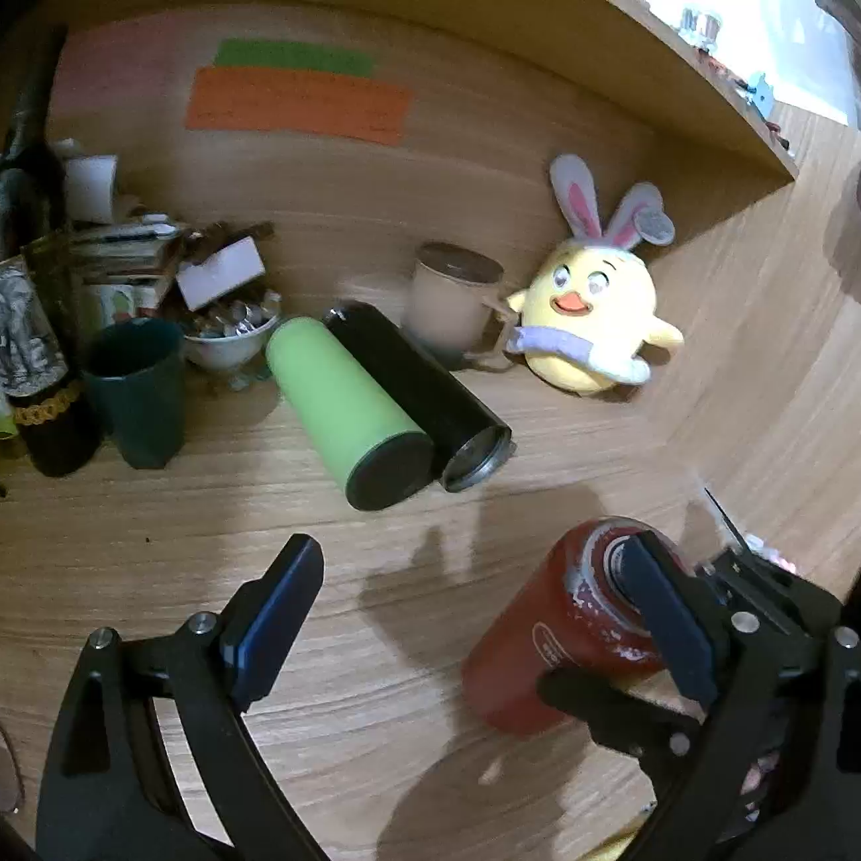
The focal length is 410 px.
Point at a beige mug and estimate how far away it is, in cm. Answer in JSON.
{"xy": [455, 297], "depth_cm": 37.3}
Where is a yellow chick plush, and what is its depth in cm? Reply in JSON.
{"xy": [587, 312], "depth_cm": 40.5}
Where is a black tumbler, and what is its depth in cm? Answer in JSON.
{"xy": [473, 440], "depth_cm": 27.4}
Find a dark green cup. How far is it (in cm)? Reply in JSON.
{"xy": [142, 384], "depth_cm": 17.3}
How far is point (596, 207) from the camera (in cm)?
41.8
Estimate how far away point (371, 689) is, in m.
0.17
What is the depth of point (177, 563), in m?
0.18
